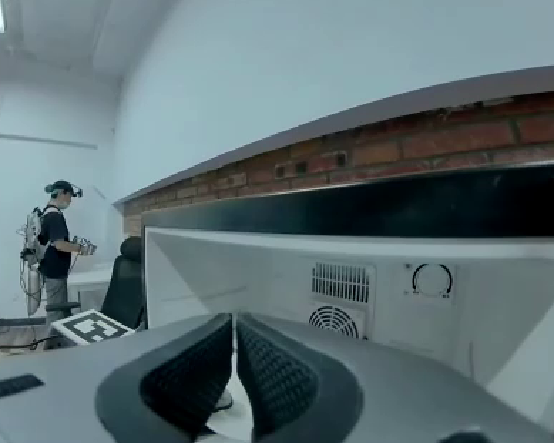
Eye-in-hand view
- Distance (the surface at [349, 108], the surface at [316, 39]): 20.2 cm
- Distance (the surface at [107, 161], the surface at [408, 103]): 293.7 cm
- Distance (the surface at [331, 173], the surface at [395, 63]): 28.6 cm
